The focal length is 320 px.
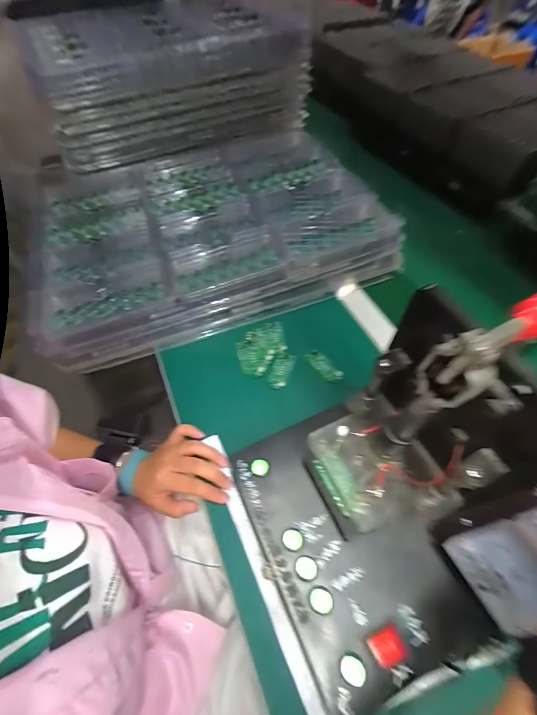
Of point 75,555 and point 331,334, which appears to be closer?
point 75,555

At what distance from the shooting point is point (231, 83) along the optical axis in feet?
2.176

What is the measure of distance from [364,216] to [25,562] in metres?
0.582

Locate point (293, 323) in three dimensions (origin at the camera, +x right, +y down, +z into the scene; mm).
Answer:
(41, -55, 520)

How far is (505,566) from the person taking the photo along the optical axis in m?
0.226

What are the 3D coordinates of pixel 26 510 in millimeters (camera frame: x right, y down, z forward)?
(-171, 108, 225)

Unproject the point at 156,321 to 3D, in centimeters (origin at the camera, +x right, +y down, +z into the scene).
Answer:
(-15.7, -5.1, 44.5)

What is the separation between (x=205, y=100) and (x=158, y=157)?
15.2 centimetres

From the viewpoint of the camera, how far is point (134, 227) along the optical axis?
55.4 centimetres

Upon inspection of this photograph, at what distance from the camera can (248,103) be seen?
71.3cm

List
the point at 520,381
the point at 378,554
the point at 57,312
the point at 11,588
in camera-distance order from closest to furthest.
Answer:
the point at 520,381 < the point at 11,588 < the point at 378,554 < the point at 57,312

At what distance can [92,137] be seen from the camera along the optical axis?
2.139 ft

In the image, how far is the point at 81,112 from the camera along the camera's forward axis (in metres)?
0.621

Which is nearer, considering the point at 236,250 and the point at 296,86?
the point at 236,250

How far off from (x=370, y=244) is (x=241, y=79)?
1.646ft

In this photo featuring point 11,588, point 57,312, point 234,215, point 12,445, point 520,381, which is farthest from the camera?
point 234,215

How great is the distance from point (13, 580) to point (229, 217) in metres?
0.526

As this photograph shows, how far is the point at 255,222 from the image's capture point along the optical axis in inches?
21.25

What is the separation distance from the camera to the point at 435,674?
26.9cm

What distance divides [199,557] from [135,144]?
783mm

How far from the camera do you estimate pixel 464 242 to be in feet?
2.063

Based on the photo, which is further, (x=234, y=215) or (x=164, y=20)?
(x=164, y=20)

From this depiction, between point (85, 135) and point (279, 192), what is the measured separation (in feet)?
1.385
